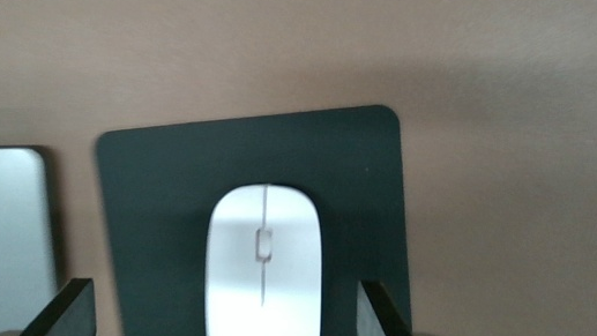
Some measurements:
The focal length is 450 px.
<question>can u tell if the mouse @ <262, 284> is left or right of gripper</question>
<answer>right</answer>
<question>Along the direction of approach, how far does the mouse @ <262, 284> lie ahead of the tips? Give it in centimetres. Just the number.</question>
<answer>6.5</answer>
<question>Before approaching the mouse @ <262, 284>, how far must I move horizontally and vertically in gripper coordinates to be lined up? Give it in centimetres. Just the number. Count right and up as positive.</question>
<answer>1.5, -2.1</answer>
